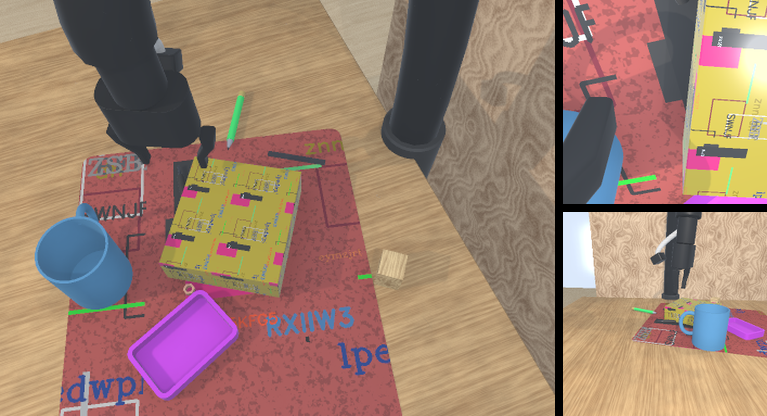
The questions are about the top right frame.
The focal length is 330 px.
Can you tell how far point (708, 158) is from the camera, in centimetres? A rough figure will do. Spell it out. Nineteen centimetres
Can you tell how far point (763, 84) is from the camera, in centimetres? A rough figure will do. Spell it out. Sixteen centimetres
Can you tell how far point (708, 13) is from the camera, in centimetres? A rough figure will do. Spell it out. Fourteen centimetres
Can you tell how far point (717, 28) is from the camera, in centimetres? A rough figure will do. Spell it out. Fourteen centimetres
